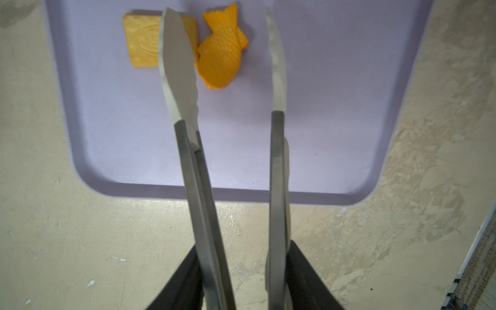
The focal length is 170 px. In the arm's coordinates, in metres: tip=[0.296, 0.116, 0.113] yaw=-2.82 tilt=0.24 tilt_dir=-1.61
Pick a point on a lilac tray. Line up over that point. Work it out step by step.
Lilac tray: at (352, 42)
Where the gripper would land: (238, 180)
Error right in the image ≈ 0.108 m
Error up in the image ≈ 0.128 m
Image right, in the arm's axes = (cos(yaw), sin(yaw)) = (cos(-2.82), sin(-2.82)) = (-0.949, -0.316)
Image up, in the arm's axes = (-sin(yaw), cos(yaw)) = (0.316, -0.949)
Move = error right × image right + error up × image up = 0.108 × (-0.949, -0.316) + 0.128 × (0.316, -0.949) = (-0.062, -0.156) m
Goal = tip + move = (0.296, 0.116) + (-0.062, -0.156) = (0.234, -0.040) m
Distance to move = √((-0.062)² + (-0.156)²) = 0.168 m
Lined up before the move (within 0.02 m)? 0.168 ≥ 0.02, so no
